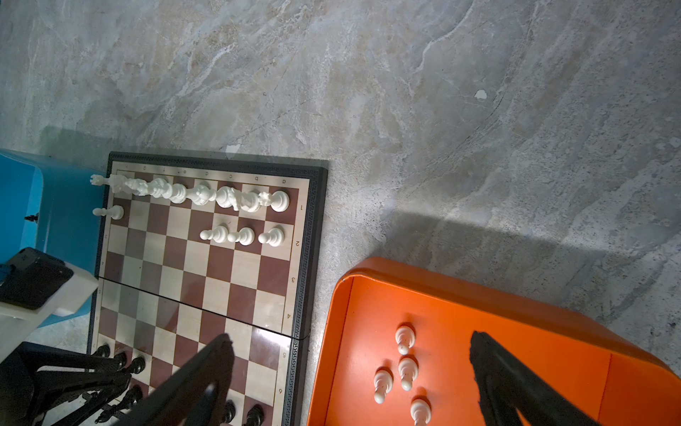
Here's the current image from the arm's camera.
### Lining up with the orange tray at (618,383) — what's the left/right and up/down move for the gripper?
Correction is 17.0 centimeters right and 7.2 centimeters down.

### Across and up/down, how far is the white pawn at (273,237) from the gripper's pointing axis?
You'd move 6.5 centimeters left and 2.9 centimeters down.

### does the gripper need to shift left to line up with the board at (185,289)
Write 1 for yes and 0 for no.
1

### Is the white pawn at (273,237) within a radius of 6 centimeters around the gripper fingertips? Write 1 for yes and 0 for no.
0

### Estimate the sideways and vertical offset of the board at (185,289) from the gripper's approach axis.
Move 17.1 centimeters left and 9.6 centimeters down.

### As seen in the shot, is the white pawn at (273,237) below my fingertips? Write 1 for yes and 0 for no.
0.

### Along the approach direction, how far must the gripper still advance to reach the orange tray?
About 2.5 centimeters.

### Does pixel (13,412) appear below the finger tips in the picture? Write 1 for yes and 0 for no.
1.

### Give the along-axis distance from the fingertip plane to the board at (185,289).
13.1 centimeters in the pointing direction.

